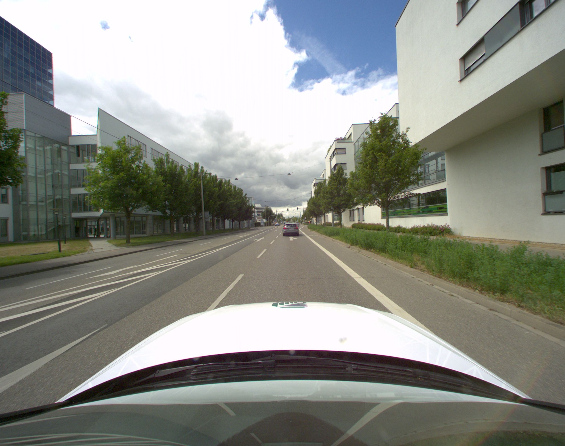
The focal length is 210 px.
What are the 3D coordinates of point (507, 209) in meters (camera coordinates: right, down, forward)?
(12.53, -0.71, 11.96)

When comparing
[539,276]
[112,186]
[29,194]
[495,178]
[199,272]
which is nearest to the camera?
[539,276]

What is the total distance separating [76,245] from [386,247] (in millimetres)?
26565

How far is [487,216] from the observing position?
1323cm

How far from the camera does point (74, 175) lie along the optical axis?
107 ft

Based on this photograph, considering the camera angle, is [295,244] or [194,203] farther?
[194,203]

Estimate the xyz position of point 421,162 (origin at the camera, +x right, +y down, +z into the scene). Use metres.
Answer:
(6.88, -2.99, 10.79)

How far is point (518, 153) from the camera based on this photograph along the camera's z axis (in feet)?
37.0

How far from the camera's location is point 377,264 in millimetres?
7046

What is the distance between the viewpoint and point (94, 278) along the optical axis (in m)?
6.83

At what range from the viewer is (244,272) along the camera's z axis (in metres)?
6.43

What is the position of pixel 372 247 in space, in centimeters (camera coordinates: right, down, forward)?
(407, 118, 1000)

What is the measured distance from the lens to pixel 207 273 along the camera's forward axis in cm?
659

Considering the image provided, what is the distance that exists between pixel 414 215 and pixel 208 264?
20478mm

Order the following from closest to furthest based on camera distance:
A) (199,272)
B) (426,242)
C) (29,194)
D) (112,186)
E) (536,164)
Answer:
(199,272)
(426,242)
(536,164)
(112,186)
(29,194)

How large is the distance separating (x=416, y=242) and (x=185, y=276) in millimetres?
8614

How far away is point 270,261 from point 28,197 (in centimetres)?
3713

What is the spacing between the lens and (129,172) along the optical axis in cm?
1905

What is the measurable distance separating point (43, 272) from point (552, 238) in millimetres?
23242

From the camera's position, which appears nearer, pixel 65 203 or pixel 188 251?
pixel 188 251

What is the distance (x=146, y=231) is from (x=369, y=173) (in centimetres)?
4047

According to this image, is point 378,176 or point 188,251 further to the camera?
point 188,251

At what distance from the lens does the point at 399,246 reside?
7649 millimetres
